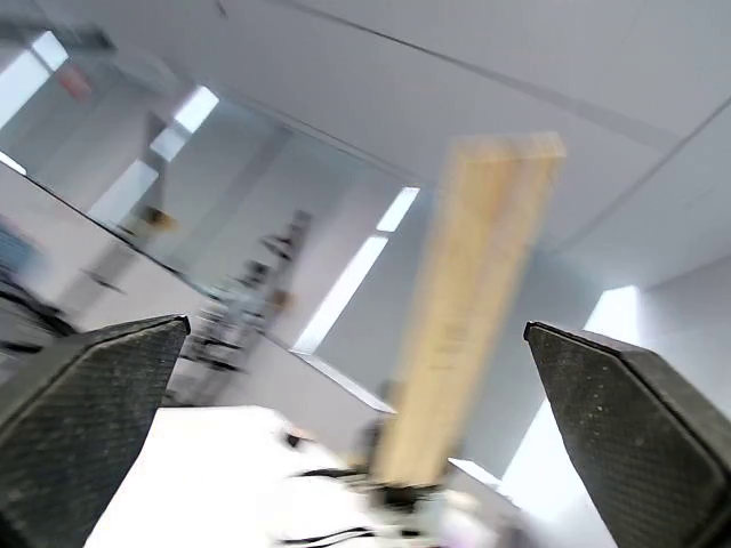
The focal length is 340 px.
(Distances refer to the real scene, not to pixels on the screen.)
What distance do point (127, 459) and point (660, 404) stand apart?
0.332 ft

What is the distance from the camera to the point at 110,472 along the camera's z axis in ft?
0.223

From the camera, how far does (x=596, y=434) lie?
0.228 feet

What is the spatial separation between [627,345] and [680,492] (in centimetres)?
2.8

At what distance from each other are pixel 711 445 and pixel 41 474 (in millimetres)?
95

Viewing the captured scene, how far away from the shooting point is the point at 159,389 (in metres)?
0.086

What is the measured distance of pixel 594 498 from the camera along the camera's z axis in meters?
0.069

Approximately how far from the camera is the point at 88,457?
61 mm

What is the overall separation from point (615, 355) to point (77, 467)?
0.321 ft

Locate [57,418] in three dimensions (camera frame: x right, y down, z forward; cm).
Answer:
(-4.7, 1.8, 5.3)

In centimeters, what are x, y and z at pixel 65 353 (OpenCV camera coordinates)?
(-5.2, 0.9, 6.0)

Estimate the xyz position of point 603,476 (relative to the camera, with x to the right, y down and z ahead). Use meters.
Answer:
(0.046, 0.034, 0.067)

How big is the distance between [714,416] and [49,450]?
10.1 cm

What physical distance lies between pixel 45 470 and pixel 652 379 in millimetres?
98

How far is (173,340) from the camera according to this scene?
90 mm

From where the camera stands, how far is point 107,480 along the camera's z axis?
0.220ft

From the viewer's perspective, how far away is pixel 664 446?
0.176ft

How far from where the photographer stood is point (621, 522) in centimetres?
6.1
